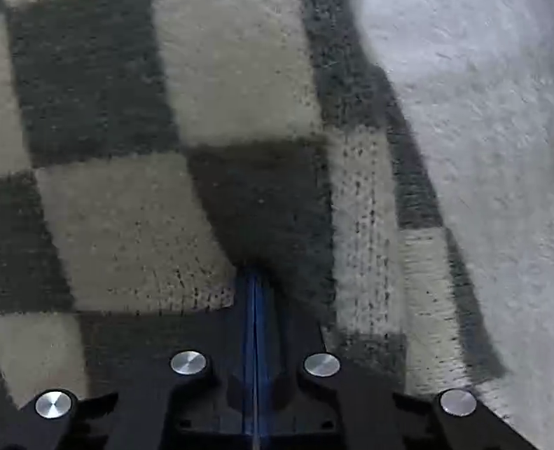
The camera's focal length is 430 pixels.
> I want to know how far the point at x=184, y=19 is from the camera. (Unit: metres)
approx. 0.116 m
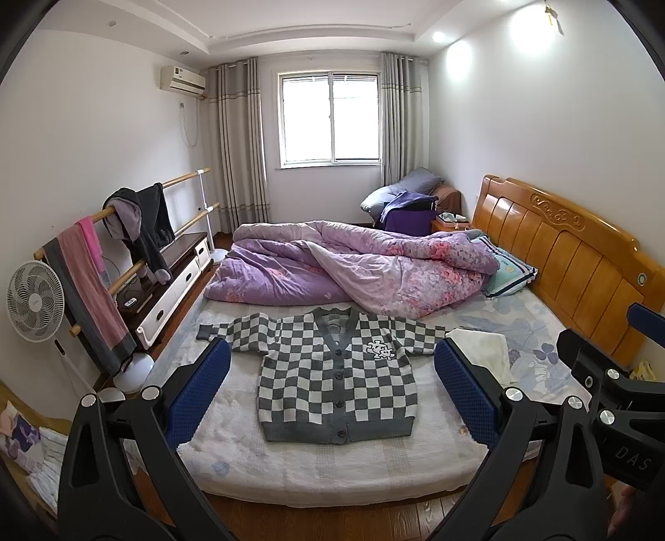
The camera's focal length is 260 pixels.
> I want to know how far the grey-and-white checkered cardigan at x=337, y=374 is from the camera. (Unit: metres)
approx. 0.891 m
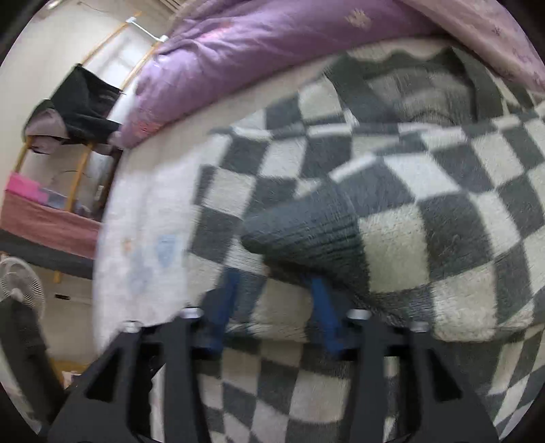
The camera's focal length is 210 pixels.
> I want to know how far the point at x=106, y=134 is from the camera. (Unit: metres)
approx. 0.955 m
